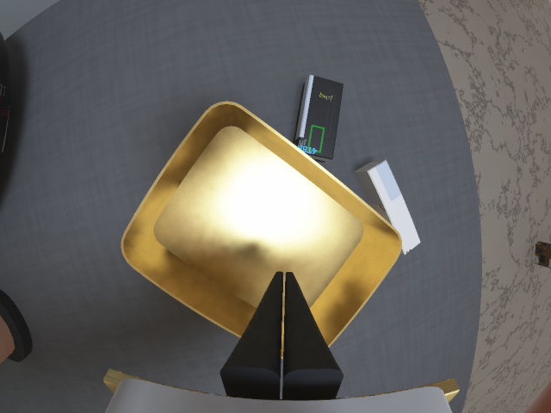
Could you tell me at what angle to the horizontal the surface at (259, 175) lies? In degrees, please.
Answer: 0 deg
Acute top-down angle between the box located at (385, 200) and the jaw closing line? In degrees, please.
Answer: 59 deg
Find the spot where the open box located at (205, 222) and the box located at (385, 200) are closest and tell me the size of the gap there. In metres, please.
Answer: 0.011m
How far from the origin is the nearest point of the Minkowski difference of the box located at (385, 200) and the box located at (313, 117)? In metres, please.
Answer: 0.026m
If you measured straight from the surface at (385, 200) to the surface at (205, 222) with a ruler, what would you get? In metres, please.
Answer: 0.132m
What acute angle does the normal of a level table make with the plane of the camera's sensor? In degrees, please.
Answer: 82 deg
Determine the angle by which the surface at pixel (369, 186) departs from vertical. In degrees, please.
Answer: 1 deg
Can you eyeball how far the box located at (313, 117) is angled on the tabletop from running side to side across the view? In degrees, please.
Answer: 80 deg
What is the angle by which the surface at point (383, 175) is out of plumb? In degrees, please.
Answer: 90 deg
